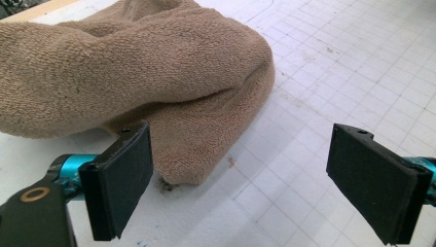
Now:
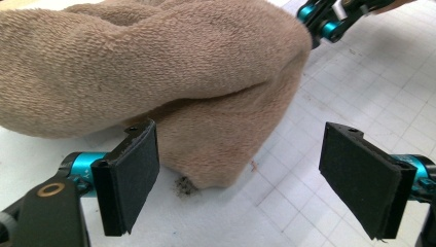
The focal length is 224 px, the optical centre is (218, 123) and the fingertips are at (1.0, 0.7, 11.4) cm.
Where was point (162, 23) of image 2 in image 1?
[136, 34]
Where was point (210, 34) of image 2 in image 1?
[179, 44]
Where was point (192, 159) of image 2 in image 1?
[164, 156]
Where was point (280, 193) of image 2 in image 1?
[255, 187]
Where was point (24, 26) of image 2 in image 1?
[12, 36]
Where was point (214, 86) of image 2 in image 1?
[183, 90]
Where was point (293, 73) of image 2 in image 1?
[258, 81]
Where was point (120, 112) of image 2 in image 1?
[97, 112]
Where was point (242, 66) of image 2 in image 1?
[208, 72]
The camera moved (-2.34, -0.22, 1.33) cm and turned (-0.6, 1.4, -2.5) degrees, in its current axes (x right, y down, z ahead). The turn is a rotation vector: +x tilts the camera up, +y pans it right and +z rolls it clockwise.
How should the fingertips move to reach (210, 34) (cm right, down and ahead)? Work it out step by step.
Same point in image 1: (179, 44)
Lens distortion: small
Corrected for the turn = (179, 44) rotated by (0.6, -1.4, 2.5) degrees = (177, 39)
Disparity in x = 177 - 210 = -33 px
Pixels from centre = 177 - 218 = -41 px
Depth = (focal length × move right - pixels from centre × move ahead) / disparity = (224 × (-2.34) - (-41) × 1.33) / (-33) = (-524.16 - (-54.53)) / (-33) = -469.63 / (-33) = 14.2 cm
Right of the camera = (x - centre x) × depth / focal length = (210 - 218) × 14.2 / 224 = -0.5 cm
Down from the camera = (y - centre y) × depth / focal length = (34 - 123) × 14.2 / 224 = -5.6 cm
From the fingertips = (right, down, depth) - fingertips = (-0.5, -5.6, 14.2) - (1.0, 0.7, 11.4) = (-1.5, -6.3, 2.8) cm
Between the fingers? no
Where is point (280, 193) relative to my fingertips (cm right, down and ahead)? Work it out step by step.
Same point in image 1: (255, 187)
Lens distortion: small
Corrected for the turn = (255, 187) rotated by (0.6, -1.4, 2.5) degrees = (247, 186)
Disparity in x = 247 - 280 = -33 px
Pixels from centre = 247 - 218 = 29 px
Depth = (focal length × move right - pixels from centre × move ahead) / disparity = (224 × (-2.34) - 29 × 1.33) / (-33) = (-524.16 - 38.57) / (-33) = -562.73 / (-33) = 17.1 cm
Right of the camera = (x - centre x) × depth / focal length = (280 - 218) × 17.1 / 224 = 4.7 cm
Down from the camera = (y - centre y) × depth / focal length = (193 - 123) × 17.1 / 224 = 5.3 cm
From the fingertips = (right, down, depth) - fingertips = (4.7, 5.3, 17.1) - (1.0, 0.7, 11.4) = (3.7, 4.6, 5.7) cm
Between the fingers? no
